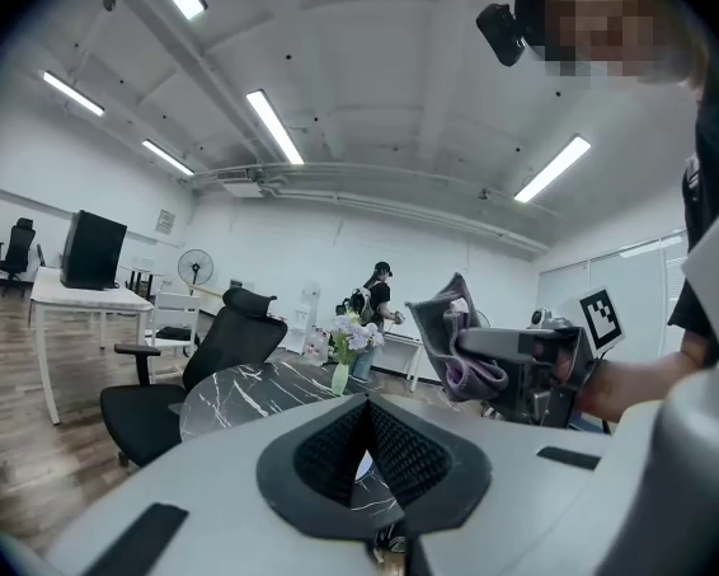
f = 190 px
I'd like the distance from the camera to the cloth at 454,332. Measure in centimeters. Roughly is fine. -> Depth: 17 centimeters.
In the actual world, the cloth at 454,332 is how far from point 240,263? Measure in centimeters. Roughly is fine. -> About 441 centimeters, straight-line.
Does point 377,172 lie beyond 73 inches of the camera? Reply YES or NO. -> YES
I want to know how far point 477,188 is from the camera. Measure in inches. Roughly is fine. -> The depth is 90 inches.
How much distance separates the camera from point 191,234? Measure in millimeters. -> 4059 millimeters.
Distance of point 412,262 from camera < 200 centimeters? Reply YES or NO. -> NO
